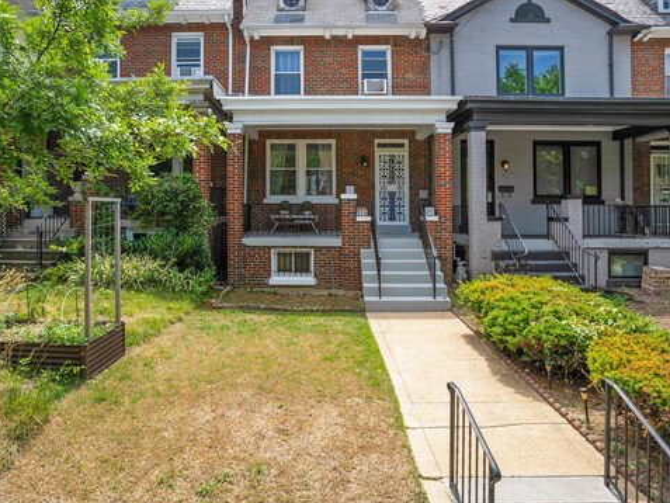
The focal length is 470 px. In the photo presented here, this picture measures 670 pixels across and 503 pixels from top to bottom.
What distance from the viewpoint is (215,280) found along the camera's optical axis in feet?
39.4

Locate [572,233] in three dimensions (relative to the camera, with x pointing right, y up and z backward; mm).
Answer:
(5959, 451, -12262)

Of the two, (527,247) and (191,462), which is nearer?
(191,462)

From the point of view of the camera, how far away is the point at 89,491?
3629 millimetres

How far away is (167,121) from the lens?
5094 millimetres

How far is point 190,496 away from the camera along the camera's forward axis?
3625mm

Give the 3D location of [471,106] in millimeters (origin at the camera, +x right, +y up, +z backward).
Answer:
(3381, 3635, -11952)

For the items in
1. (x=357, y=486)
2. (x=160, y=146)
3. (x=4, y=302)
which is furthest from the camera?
(x=4, y=302)

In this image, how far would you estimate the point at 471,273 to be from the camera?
40.1ft

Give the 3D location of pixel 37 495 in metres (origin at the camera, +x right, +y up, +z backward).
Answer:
(-2.30, -1.88, -3.58)

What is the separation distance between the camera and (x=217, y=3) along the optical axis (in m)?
15.0

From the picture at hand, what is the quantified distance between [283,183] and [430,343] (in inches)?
323

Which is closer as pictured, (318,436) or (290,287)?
(318,436)

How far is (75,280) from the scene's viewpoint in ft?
28.6

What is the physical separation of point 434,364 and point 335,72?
10.6m

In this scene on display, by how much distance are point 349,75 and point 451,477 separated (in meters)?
12.9

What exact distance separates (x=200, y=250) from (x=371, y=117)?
5.35 meters

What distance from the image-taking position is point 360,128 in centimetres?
1274

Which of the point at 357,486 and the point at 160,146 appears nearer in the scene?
the point at 357,486

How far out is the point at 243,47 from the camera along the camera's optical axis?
1453 cm

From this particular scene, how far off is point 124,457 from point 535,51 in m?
15.1

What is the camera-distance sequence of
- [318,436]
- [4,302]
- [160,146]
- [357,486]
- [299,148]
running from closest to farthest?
1. [357,486]
2. [318,436]
3. [160,146]
4. [4,302]
5. [299,148]

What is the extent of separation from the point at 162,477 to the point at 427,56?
13.9 m
